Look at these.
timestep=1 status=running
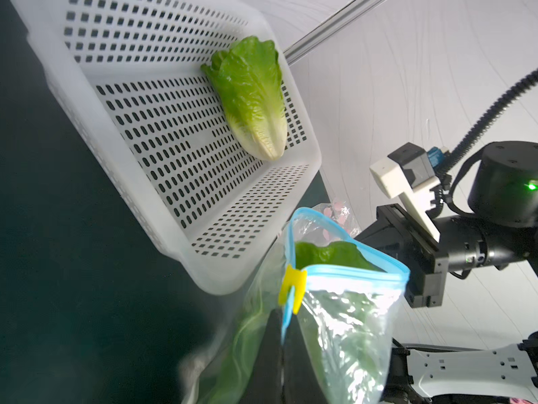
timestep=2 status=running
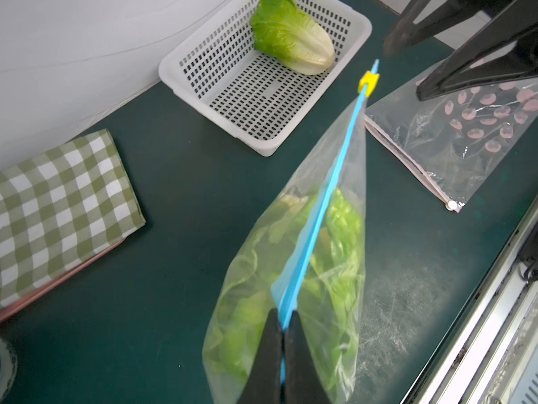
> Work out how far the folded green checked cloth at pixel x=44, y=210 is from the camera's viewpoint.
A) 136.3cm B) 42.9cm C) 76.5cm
B)
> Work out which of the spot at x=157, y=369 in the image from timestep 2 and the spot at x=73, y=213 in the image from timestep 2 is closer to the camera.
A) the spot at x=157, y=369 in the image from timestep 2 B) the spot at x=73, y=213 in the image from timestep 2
A)
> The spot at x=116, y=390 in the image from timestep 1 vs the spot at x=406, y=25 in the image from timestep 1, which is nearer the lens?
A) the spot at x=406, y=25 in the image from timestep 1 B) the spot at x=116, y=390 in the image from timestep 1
B)
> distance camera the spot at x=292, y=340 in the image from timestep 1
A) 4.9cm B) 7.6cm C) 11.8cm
B)
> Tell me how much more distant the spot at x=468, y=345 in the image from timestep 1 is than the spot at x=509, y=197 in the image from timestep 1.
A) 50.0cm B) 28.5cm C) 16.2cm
A)
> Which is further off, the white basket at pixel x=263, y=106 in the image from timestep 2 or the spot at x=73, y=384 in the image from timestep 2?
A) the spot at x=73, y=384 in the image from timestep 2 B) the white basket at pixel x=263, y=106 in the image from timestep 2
B)
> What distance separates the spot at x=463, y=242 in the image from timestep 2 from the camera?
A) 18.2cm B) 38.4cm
B)
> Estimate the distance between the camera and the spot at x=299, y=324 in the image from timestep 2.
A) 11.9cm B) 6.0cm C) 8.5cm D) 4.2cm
C)
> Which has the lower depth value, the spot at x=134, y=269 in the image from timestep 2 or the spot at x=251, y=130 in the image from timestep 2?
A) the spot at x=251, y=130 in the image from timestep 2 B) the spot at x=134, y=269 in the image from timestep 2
B)
